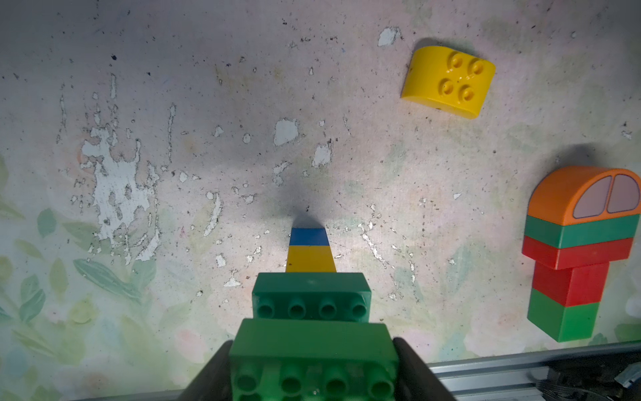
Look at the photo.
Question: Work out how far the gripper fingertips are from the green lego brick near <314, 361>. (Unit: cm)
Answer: 2.7cm from the fingertips.

